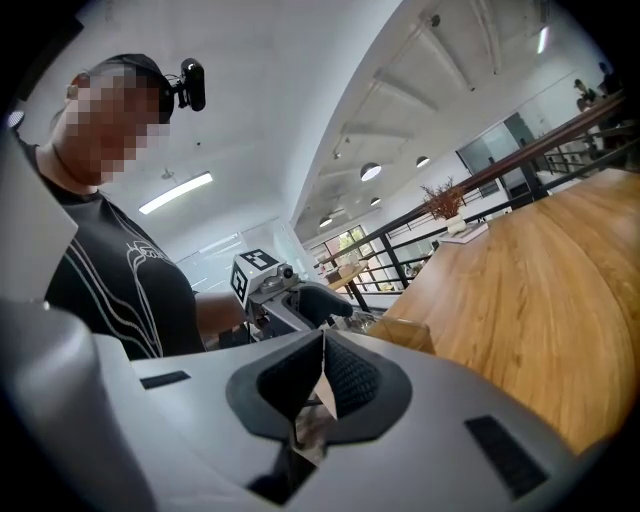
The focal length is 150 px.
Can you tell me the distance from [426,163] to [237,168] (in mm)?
6876

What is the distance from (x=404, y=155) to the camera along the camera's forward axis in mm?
4785

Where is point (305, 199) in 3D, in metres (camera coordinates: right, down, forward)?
(-0.312, -1.108, 2.841)

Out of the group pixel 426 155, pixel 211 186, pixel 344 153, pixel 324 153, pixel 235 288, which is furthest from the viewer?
pixel 426 155

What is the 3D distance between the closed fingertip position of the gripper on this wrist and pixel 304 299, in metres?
0.161

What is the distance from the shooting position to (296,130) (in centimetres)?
180.2

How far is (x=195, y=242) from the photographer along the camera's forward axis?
9.010ft

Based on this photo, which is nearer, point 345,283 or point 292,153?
point 345,283

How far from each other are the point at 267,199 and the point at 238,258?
3655 millimetres

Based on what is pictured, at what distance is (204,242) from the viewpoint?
9.221ft

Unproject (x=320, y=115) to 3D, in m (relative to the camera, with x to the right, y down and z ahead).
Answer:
(-0.010, -1.563, 1.316)

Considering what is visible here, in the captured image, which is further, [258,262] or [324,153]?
[324,153]

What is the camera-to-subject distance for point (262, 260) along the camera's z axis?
0.257 m

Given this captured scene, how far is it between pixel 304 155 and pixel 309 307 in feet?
7.430

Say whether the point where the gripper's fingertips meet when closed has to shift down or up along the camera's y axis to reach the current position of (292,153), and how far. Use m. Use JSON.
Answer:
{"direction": "up", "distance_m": 1.738}

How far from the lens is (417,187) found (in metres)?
5.719

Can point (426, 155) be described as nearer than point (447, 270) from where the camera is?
No

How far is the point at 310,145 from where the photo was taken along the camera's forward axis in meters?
1.709

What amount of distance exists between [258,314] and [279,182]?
3.497m

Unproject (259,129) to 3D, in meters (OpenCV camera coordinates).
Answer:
(-1.169, -2.392, 2.235)

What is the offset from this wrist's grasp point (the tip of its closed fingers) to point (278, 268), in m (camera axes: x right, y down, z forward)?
(-0.068, -0.031, 0.149)

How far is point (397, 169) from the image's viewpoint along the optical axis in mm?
5437

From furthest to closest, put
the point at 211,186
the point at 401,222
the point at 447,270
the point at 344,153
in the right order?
1. the point at 344,153
2. the point at 211,186
3. the point at 401,222
4. the point at 447,270

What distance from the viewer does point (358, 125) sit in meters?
3.047

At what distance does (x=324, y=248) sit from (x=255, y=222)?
3.584m

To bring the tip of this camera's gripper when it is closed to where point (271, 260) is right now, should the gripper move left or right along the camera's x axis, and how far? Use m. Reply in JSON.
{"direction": "left", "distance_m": 0.084}

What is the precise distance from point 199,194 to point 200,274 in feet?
5.732
